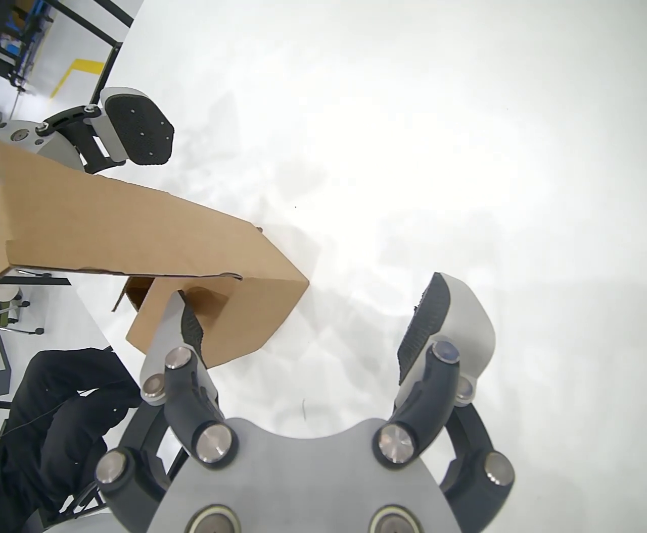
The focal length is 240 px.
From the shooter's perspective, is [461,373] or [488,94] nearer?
[461,373]

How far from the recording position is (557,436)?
132 mm

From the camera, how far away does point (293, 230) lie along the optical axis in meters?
0.214

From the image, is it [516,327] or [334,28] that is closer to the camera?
[516,327]

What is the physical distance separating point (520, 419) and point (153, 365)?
7.81 inches

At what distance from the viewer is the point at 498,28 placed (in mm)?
147

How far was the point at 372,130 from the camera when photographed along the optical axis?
7.32 inches

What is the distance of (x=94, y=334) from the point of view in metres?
1.501

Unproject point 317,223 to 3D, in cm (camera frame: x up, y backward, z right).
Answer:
(3.8, -20.5, 0.3)

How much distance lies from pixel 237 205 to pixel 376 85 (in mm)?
163

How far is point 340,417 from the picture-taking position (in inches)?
7.46

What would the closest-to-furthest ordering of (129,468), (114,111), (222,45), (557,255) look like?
(129,468), (557,255), (114,111), (222,45)

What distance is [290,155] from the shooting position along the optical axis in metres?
0.217

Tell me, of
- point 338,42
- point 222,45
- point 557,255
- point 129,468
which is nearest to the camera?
point 129,468

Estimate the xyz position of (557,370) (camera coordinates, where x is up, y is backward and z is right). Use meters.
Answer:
(-0.058, -0.134, 0.145)

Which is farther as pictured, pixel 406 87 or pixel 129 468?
pixel 406 87

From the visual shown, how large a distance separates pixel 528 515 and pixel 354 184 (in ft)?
0.811

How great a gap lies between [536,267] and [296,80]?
0.243 metres

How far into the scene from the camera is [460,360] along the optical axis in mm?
77

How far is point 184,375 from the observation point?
2.97 inches

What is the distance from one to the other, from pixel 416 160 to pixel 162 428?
0.201 meters

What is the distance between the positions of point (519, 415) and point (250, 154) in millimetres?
291

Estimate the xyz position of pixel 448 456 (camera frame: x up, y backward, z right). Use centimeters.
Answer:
(-12.2, -15.7, 9.0)
